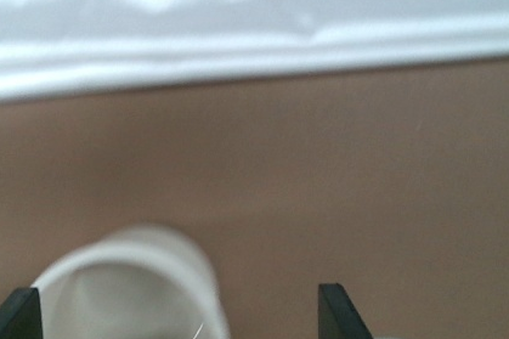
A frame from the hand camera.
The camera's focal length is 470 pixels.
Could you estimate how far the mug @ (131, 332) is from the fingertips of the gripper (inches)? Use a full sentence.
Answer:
The gap from the gripper tips to the mug @ (131, 332) is around 5.3 in.
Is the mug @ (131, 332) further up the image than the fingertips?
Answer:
No.
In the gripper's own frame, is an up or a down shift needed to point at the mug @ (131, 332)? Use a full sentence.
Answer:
In the tool frame, pointing straight at the mug @ (131, 332) requires the gripper to move down.
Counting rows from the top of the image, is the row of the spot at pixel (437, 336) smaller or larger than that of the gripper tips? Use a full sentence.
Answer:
The row number is larger for the spot at pixel (437, 336).
